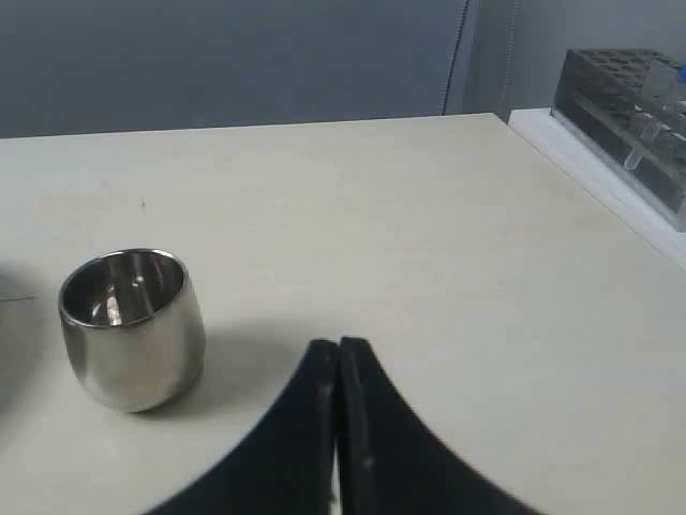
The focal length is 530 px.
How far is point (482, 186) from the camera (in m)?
0.56
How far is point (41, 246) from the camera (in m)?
0.45
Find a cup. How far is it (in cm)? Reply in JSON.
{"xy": [132, 329], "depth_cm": 27.1}
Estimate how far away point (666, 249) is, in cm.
47.3
